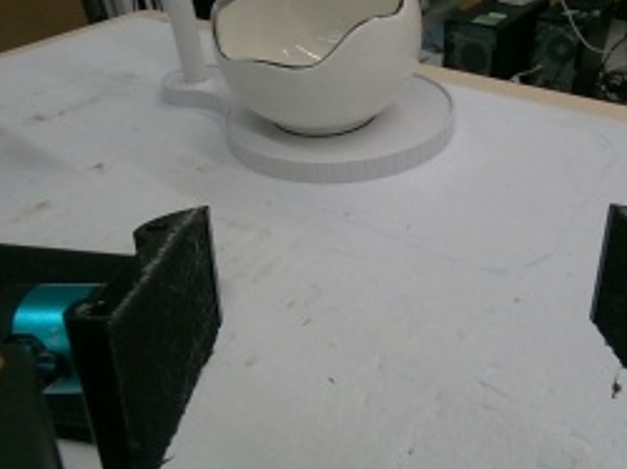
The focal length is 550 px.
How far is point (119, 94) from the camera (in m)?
0.477
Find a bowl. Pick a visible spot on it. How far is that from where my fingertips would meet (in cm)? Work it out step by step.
Where the fingertips would meet: at (406, 302), depth: about 11.2 cm
Bowl: at (317, 31), depth: about 40.2 cm
Ahead = object depth - fingertip depth = 40.2 - 11.2 = 29.0 cm
Right of the fingertips: about -4.3 cm
Down from the fingertips: about -18.3 cm
Distance = sqrt(ahead^2 + right^2 + down^2) = sqrt(29.0^2 + (-4.3)^2 + (-18.3)^2) = 34.6 cm
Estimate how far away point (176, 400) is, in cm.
9.0
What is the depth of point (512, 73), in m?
1.621
